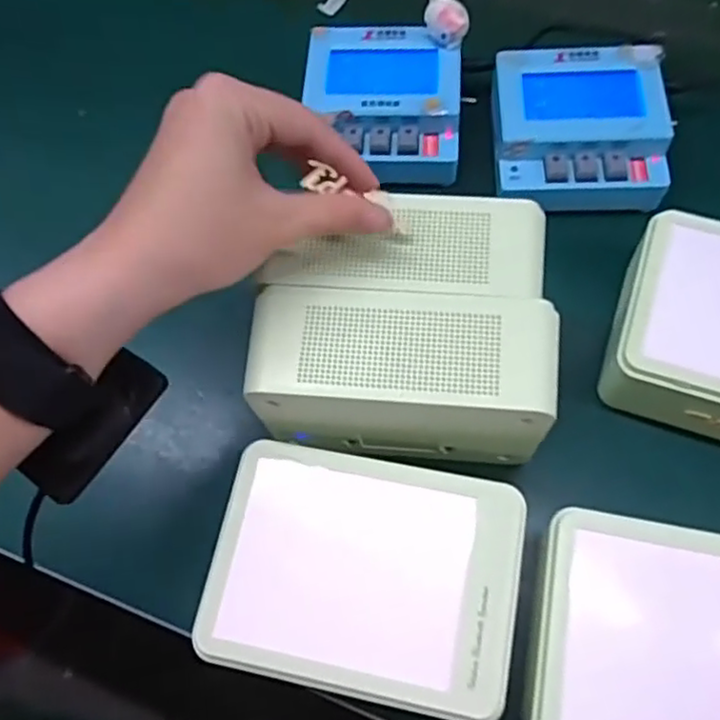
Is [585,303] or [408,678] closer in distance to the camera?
[408,678]

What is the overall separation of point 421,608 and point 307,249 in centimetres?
17.5

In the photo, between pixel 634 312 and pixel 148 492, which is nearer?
pixel 634 312

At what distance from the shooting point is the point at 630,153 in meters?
0.409

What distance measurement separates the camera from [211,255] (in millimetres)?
268

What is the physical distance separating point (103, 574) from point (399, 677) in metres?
0.179

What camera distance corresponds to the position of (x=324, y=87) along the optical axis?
0.439 m

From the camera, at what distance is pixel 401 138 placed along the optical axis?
1.413 feet

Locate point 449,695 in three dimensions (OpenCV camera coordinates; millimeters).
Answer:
(38, 143, 287)

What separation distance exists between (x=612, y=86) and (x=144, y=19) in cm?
48.6

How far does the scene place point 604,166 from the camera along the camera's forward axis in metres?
0.411

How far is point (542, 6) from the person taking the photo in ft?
1.791

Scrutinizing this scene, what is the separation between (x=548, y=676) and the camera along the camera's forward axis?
0.285 meters

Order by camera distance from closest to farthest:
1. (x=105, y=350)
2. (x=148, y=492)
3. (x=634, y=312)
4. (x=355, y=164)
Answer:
(x=105, y=350)
(x=355, y=164)
(x=634, y=312)
(x=148, y=492)

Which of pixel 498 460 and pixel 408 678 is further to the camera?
pixel 498 460

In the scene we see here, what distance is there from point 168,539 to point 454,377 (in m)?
0.203

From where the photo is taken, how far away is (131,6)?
2.195 feet

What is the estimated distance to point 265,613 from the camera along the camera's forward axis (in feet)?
1.015

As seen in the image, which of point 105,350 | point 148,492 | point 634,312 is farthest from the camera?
point 148,492

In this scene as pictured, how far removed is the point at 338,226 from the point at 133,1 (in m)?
0.530

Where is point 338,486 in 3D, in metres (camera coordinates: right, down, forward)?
(-0.011, 0.062, 0.333)

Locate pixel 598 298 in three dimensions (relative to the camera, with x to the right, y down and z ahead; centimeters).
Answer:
(14.1, -3.6, 39.9)

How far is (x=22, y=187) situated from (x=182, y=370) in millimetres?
403
